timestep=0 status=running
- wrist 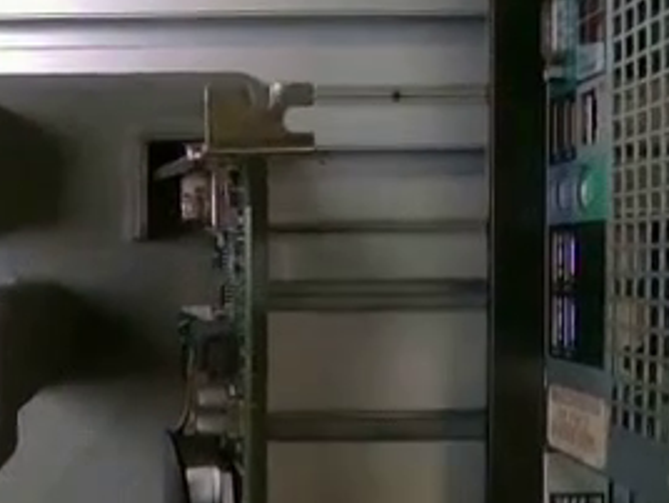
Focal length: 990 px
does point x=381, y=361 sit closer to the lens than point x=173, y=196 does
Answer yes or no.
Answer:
No
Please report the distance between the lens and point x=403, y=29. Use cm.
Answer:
Approx. 30.8 centimetres
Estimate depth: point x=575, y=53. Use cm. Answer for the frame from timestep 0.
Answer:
Approx. 27.4 centimetres
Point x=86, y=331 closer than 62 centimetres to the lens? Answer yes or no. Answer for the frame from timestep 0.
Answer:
Yes
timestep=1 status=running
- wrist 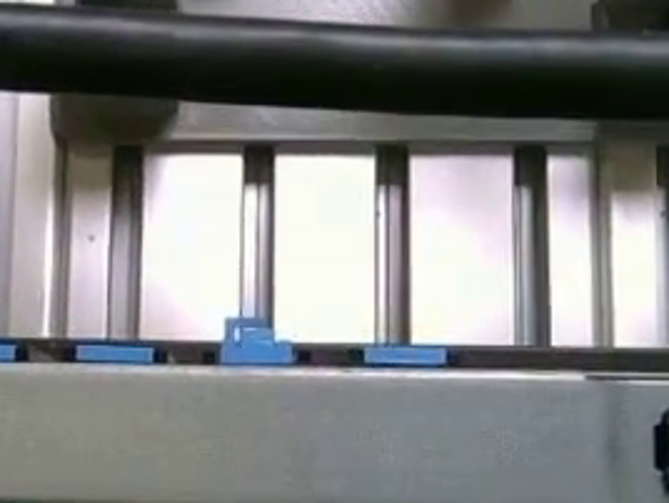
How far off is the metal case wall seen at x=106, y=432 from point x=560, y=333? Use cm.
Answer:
Approx. 20.5 centimetres
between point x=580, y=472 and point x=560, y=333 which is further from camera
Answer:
Point x=560, y=333
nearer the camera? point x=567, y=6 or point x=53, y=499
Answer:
Point x=53, y=499
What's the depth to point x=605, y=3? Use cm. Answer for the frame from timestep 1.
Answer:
Approx. 30.1 centimetres
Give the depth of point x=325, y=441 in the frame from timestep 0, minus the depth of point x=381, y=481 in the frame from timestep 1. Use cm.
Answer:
18.8 centimetres
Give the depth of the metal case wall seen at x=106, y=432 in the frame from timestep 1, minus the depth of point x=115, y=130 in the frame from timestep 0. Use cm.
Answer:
-17.6 centimetres
